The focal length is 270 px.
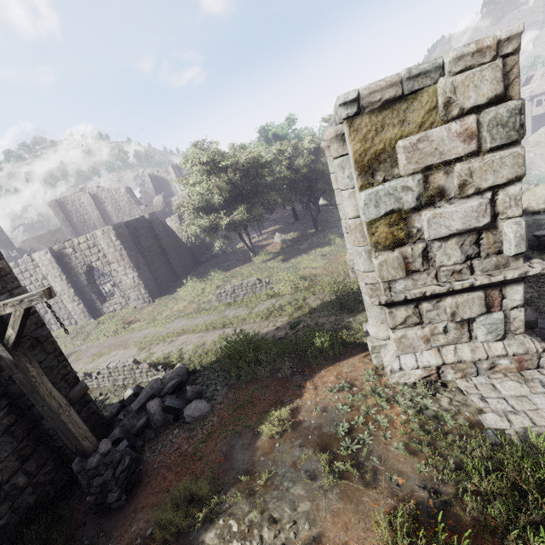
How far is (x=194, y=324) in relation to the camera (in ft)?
42.5

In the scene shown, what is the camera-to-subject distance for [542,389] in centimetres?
520

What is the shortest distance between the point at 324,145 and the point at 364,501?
10431 mm

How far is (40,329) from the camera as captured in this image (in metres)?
6.79

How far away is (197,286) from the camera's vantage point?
18172 millimetres

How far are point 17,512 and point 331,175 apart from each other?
42.1 ft

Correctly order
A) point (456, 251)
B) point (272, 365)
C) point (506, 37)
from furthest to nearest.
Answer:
point (272, 365) → point (456, 251) → point (506, 37)

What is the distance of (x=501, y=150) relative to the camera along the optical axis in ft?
14.5

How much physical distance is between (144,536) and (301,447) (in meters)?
3.19

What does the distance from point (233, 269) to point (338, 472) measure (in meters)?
17.0

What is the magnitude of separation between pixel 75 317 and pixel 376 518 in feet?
74.3

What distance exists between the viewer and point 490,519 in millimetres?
3686

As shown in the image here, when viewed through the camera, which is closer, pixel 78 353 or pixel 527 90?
pixel 78 353

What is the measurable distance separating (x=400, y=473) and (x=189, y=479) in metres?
3.97

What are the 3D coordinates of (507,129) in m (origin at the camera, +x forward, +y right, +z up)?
(4.21, 3.63, 2.22)

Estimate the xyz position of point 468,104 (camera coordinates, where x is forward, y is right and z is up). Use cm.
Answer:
(417, 300, 257)

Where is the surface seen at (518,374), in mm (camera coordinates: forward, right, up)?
(5629, 5075, -2102)

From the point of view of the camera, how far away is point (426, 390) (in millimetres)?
5781

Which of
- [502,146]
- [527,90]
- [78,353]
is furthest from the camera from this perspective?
[527,90]

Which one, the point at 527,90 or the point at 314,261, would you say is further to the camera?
the point at 527,90

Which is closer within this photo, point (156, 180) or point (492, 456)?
point (492, 456)

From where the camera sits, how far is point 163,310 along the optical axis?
1692 centimetres

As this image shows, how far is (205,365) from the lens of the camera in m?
9.53
